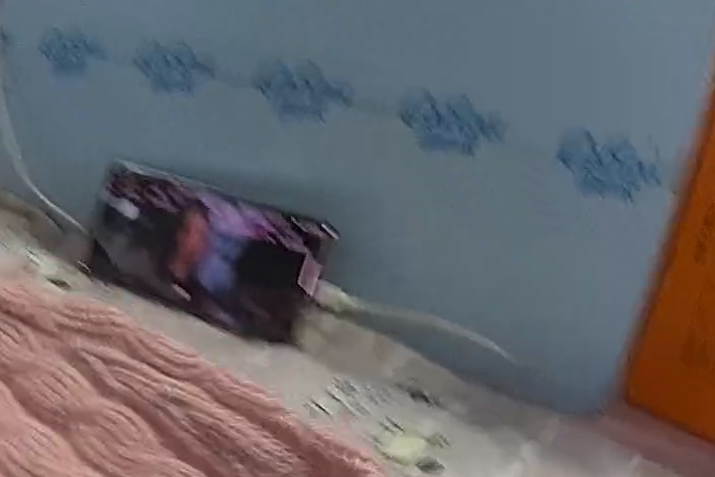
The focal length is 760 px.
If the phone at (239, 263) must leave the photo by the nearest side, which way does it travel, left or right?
left

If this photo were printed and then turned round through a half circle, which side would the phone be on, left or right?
right

